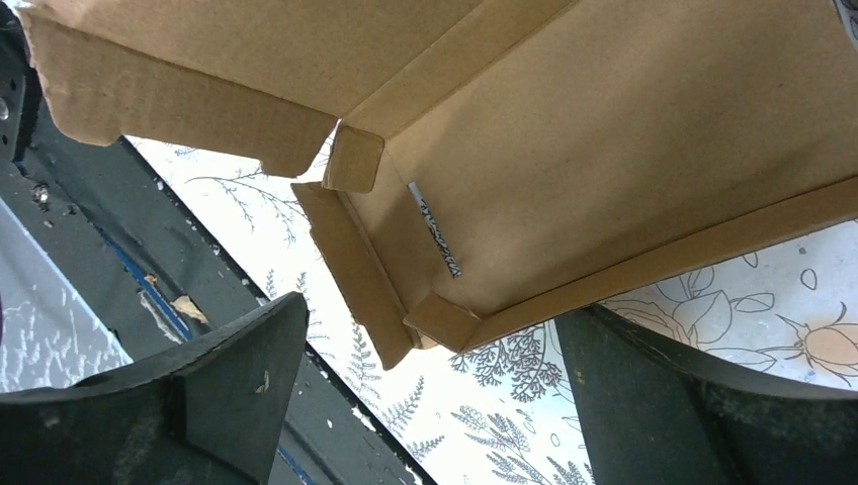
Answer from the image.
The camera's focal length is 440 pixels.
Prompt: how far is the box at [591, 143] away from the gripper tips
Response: The fingertips are 72mm from the box at [591, 143].

